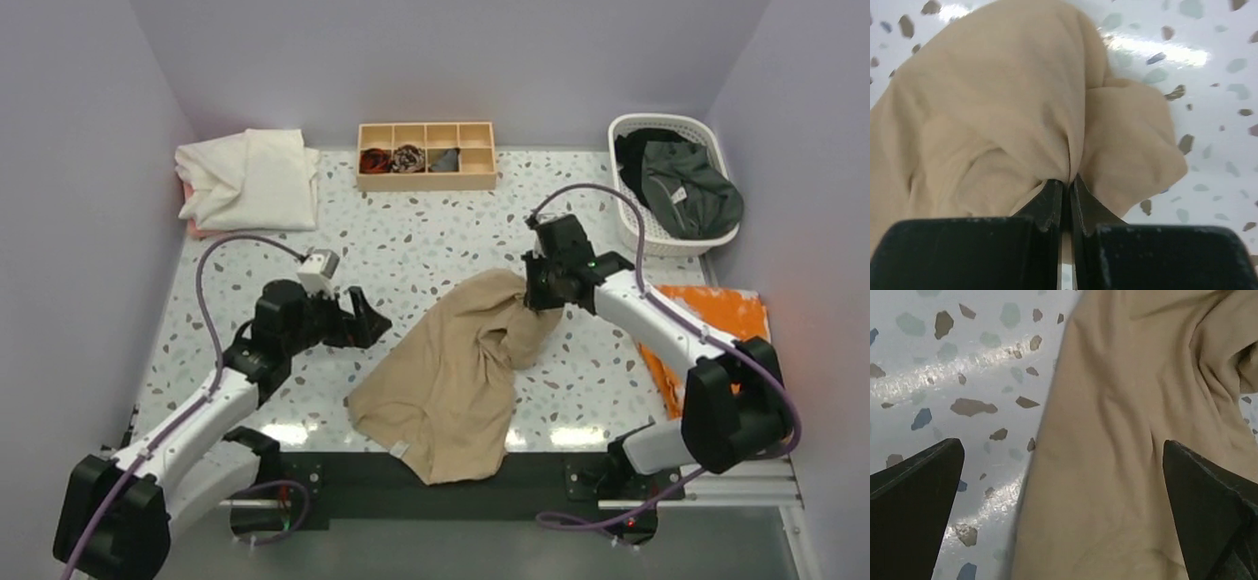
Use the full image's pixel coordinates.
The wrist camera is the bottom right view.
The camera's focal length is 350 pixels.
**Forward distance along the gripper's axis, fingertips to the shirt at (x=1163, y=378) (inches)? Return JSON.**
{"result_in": 5.1}

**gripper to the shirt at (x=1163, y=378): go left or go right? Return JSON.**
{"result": "right"}

